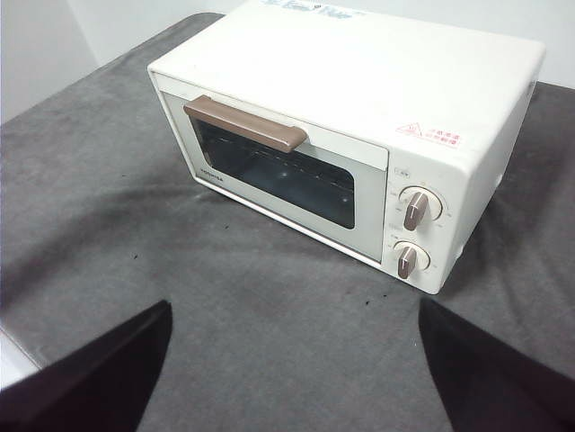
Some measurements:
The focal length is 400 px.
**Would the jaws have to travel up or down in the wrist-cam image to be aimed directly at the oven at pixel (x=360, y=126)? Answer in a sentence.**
For the jaws to point directly at the oven at pixel (x=360, y=126), the camera frame direction is up.

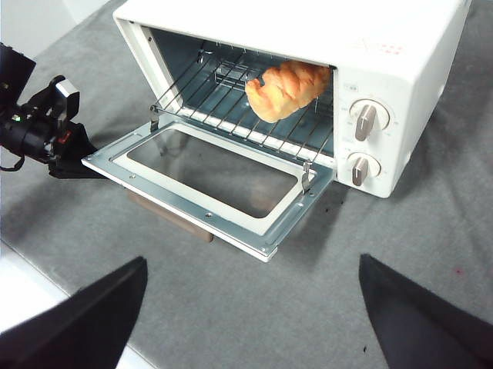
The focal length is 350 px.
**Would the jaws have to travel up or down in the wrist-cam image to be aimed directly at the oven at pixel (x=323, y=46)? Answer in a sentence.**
For the jaws to point directly at the oven at pixel (x=323, y=46), the camera frame direction is up.

